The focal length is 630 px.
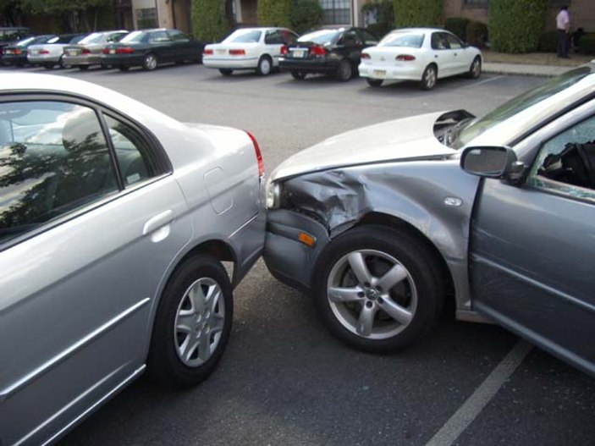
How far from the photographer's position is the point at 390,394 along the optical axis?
10.7 ft

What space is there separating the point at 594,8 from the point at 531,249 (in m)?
22.8

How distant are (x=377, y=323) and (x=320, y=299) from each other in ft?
1.17

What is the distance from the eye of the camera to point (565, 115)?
3025mm

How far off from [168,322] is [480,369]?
1.70 metres

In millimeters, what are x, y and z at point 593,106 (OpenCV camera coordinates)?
(1372, -541, 2928)

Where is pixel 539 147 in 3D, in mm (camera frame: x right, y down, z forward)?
(1163, -362, 3039)

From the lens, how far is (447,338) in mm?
3770

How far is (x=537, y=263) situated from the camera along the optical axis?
2.92 metres

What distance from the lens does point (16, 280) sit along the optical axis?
2.28m

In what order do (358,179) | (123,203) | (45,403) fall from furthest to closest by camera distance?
(358,179)
(123,203)
(45,403)

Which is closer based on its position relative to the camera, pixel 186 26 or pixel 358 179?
pixel 358 179

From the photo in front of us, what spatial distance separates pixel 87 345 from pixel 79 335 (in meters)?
0.07

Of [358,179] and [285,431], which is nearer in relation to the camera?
[285,431]

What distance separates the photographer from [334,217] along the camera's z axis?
3664mm

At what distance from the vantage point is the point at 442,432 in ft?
9.70

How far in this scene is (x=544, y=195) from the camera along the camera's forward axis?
295cm

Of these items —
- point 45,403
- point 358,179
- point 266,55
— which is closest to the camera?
point 45,403

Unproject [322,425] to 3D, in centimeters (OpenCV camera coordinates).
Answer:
(12, 97, 304)

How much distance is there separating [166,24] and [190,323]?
34.7m

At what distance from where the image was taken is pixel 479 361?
11.5 feet

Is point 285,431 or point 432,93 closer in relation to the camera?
point 285,431

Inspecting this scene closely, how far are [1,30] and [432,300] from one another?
32.3 metres
